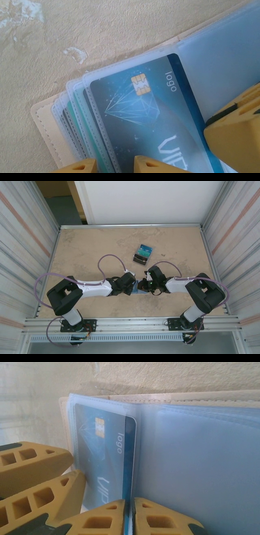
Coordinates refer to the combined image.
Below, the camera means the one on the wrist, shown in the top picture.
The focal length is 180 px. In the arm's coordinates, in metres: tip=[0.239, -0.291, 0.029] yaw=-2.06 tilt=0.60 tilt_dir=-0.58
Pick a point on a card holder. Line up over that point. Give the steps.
Card holder: at (45, 128)
Spot straight below the gripper: (114, 163)
Error right in the image ≈ -0.042 m
Error up in the image ≈ 0.019 m
Image right, in the arm's axes = (cos(yaw), sin(yaw)) = (cos(-2.06), sin(-2.06)) = (-0.470, -0.883)
Image up, in the arm's axes = (-sin(yaw), cos(yaw)) = (0.883, -0.470)
Move = error right × image right + error up × image up = -0.042 × (-0.470, -0.883) + 0.019 × (0.883, -0.470) = (0.037, 0.028) m
Target = tip + move = (0.239, -0.291) + (0.037, 0.028) = (0.276, -0.263) m
Length of the move = √(0.037² + 0.028²) = 0.046 m
Lined up before the move (within 0.02 m)? 0.046 ≥ 0.02, so no
